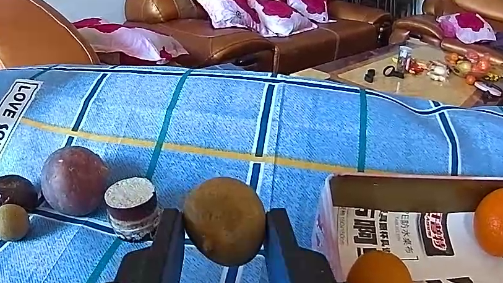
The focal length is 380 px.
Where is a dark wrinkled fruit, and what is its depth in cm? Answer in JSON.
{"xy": [73, 176], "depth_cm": 23.8}
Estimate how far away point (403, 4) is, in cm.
345.8
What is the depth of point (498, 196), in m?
0.20
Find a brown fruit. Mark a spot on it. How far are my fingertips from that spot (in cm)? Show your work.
Where the fingertips would meet: at (223, 226), depth ≈ 12.9 cm
Brown fruit: at (224, 213), depth ≈ 11.2 cm
Ahead = object depth - fingertip depth = 11.2 - 12.9 = -1.7 cm
Right of the fingertips ≈ 0.0 cm
Down from the fingertips ≈ -0.9 cm
Straight-line distance = sqrt(ahead^2 + right^2 + down^2) = sqrt((-1.7)^2 + 0.0^2 + (-0.9)^2) = 1.9 cm
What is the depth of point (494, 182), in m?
0.22
